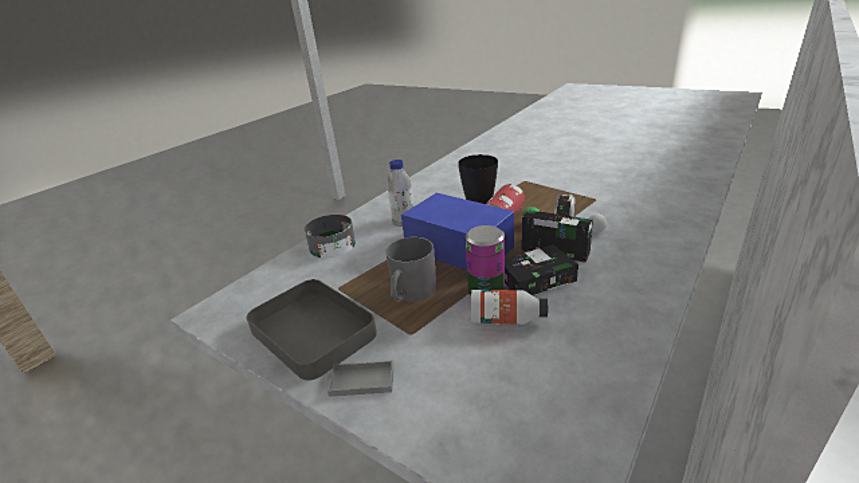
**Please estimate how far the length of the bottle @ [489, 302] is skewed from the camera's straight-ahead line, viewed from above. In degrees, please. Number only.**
78

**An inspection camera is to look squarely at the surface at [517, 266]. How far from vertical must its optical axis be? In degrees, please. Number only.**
0

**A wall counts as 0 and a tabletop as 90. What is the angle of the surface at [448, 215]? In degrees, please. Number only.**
90

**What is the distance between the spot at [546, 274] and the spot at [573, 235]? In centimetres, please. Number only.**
12

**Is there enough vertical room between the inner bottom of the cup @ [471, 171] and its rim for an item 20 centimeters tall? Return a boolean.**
false

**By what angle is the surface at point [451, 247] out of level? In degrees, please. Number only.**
90

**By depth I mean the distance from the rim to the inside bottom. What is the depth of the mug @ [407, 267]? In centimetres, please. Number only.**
8

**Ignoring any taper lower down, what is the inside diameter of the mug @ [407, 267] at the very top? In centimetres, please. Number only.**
8

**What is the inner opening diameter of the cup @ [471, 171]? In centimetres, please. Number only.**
9

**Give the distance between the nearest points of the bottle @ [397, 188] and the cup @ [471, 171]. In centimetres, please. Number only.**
12

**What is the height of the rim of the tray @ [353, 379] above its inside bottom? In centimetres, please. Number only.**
1

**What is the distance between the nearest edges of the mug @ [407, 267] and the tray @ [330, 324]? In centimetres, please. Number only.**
4

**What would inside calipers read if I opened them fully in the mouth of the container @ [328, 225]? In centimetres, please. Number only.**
10

